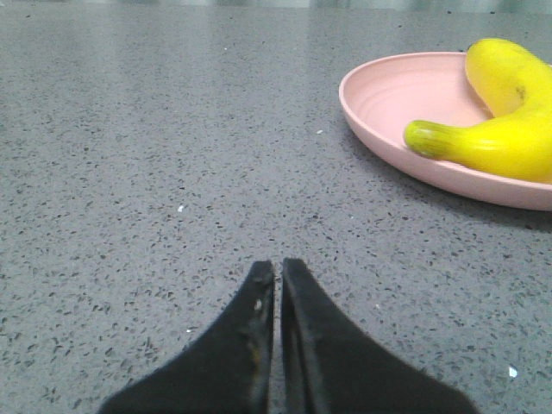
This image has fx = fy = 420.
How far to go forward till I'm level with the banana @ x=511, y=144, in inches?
3.7 inches.
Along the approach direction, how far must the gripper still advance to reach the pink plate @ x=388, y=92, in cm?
22.8 centimetres.
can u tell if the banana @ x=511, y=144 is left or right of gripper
Right.
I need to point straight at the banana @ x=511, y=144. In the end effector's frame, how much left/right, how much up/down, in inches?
Right by 4.3 inches; up by 0.9 inches.
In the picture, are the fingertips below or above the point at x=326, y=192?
Below.
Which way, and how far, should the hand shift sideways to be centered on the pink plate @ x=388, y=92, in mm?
Right by 88 millimetres.
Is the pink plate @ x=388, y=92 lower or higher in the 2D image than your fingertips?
Higher.
